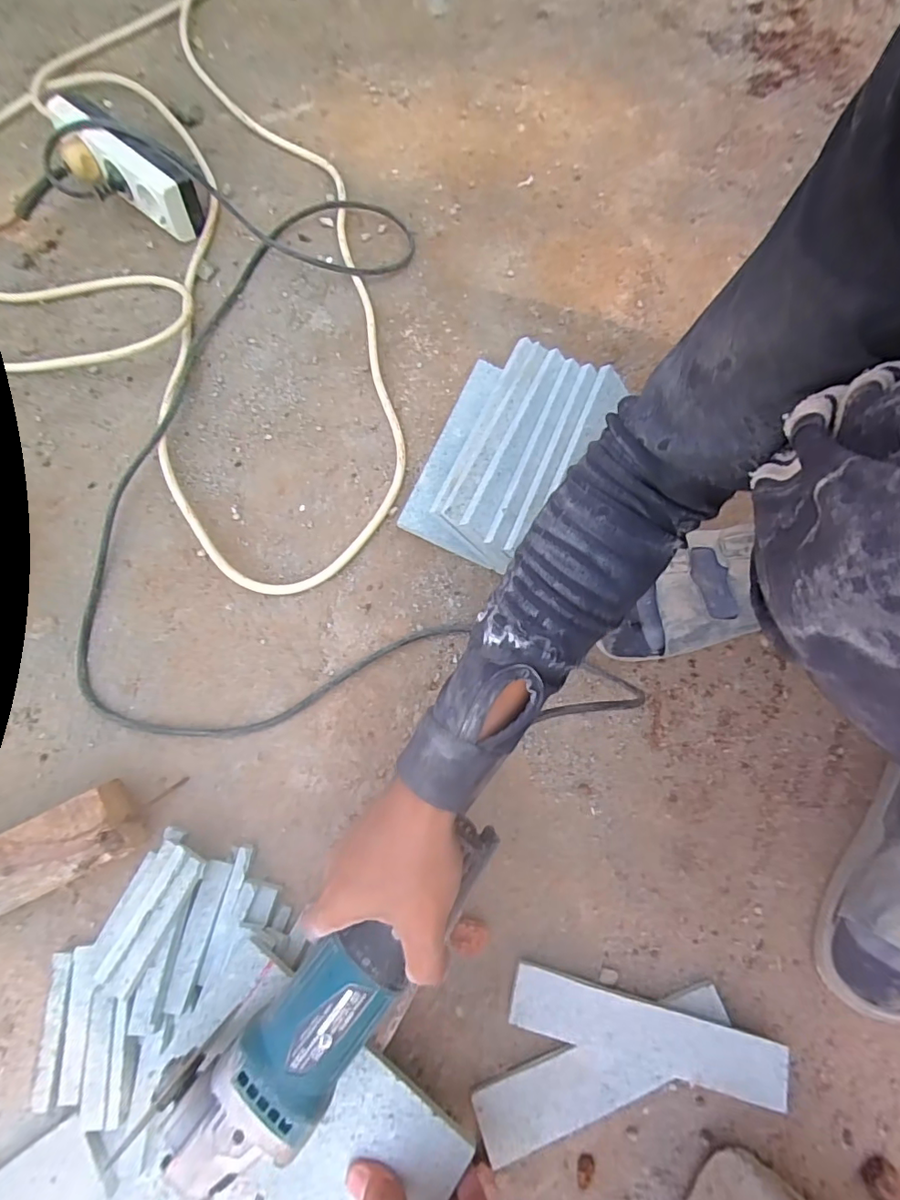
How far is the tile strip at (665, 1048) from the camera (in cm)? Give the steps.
Opposite edges: (511, 992), (788, 1081)
True span ≈ 21.5 cm
Apparent span = sqrt((788 - 511)^2 + (1081 - 992)^2) = 291 px
Focal length ≈ 520 px
Distance = focal length * true span / apparent span = 520 * 21.5 / 291 = 38.4 cm
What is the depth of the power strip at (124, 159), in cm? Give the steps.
Opposite edges: (45, 104), (203, 228)
True span ≈ 22.6 cm
Apparent span = sqrt((203 - 45)^2 + (228 - 104)^2) = 201 px
Distance = focal length * true span / apparent span = 520 * 22.6 / 201 = 58.5 cm
